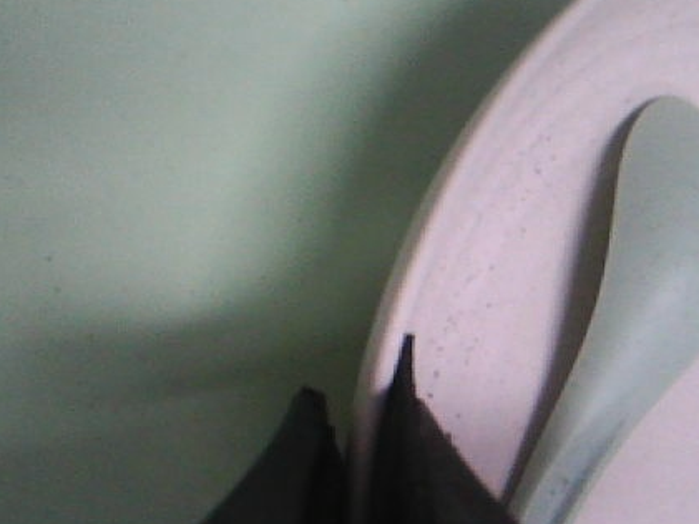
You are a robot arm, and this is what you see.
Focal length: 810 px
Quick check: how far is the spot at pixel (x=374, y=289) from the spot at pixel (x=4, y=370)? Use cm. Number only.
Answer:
7.0
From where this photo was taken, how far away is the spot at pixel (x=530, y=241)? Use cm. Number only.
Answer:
16.6
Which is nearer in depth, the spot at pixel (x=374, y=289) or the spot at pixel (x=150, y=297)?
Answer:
spot at pixel (x=150, y=297)
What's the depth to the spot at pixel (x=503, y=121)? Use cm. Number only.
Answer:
15.1
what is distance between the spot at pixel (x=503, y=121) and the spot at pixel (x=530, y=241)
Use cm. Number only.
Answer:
2.8
